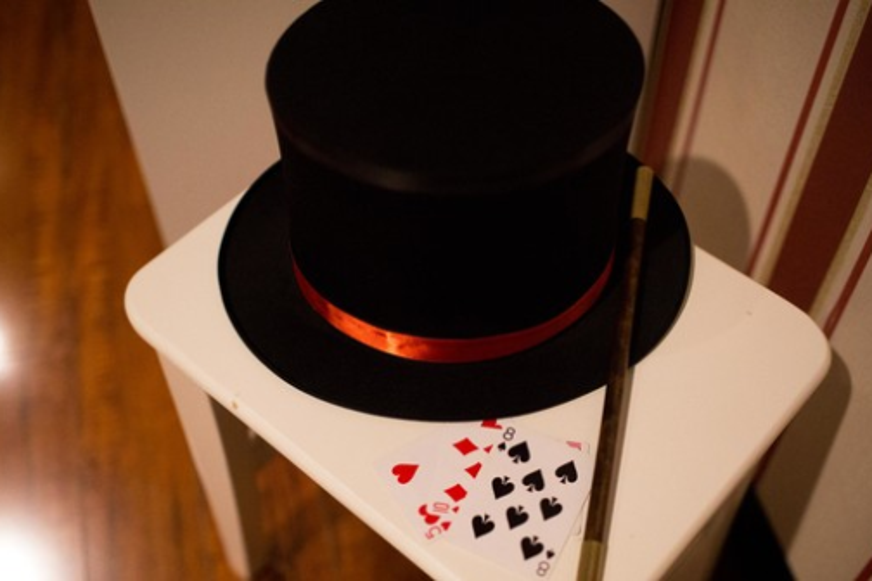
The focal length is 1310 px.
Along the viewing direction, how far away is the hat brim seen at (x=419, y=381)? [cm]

It's about 80.7 centimeters away.

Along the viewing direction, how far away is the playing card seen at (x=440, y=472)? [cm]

It's about 78.0 centimeters away.

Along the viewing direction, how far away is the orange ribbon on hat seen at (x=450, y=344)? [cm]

It's about 79.8 centimeters away.

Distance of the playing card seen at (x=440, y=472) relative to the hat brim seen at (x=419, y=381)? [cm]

~6.0 centimeters

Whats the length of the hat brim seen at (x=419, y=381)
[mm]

Looks like 275 millimeters.

